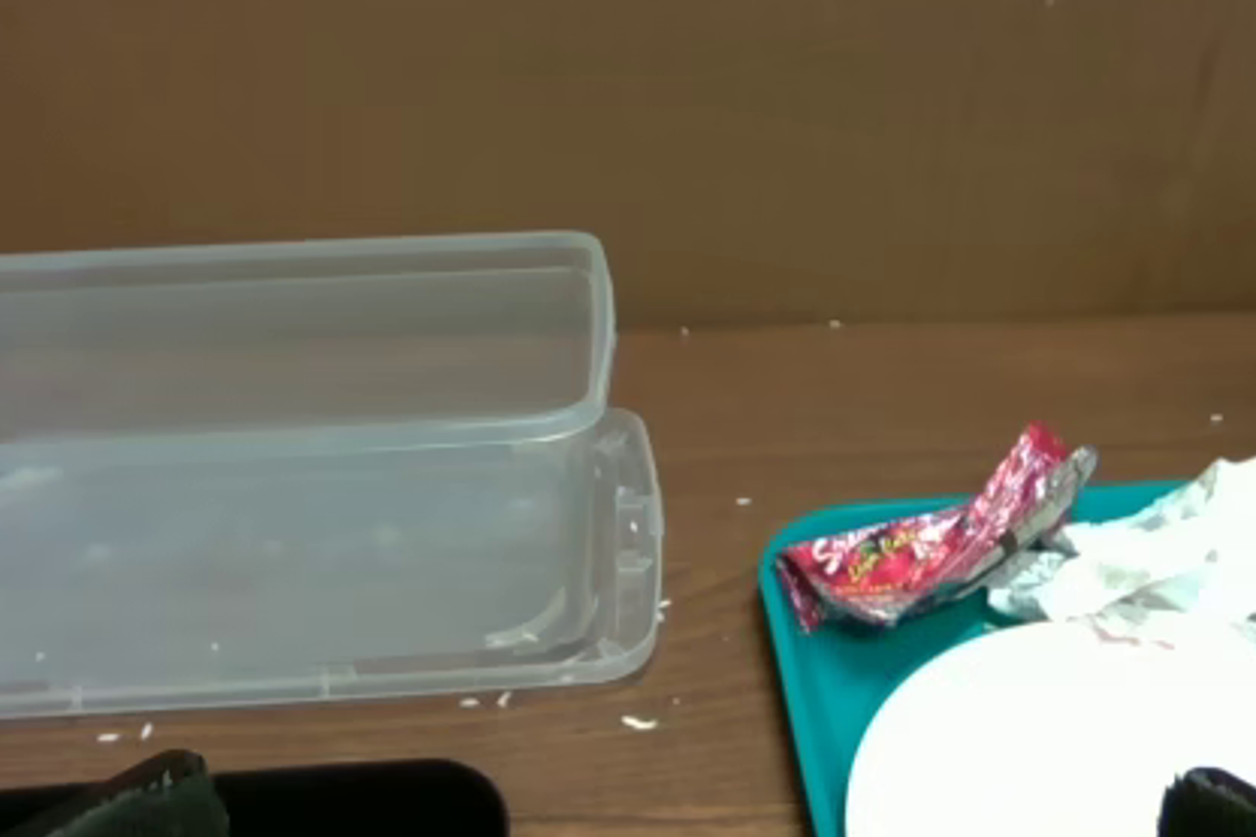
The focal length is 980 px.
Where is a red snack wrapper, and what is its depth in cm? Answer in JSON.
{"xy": [877, 575], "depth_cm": 36.4}
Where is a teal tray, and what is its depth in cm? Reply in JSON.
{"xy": [843, 666], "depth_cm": 34.7}
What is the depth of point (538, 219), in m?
0.581
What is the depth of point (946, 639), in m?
0.356
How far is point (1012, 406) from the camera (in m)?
0.523
